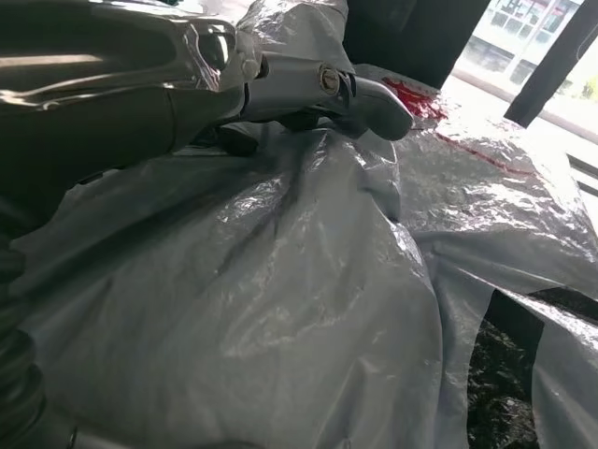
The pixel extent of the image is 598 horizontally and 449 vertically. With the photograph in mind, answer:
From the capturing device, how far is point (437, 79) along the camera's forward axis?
32.7 cm

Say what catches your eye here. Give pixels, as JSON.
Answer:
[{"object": "crinkled package", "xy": [282, 299]}]

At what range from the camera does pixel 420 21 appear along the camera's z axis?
1.006 feet

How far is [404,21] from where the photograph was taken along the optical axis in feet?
1.02

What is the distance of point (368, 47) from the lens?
0.33m

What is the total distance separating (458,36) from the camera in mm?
306
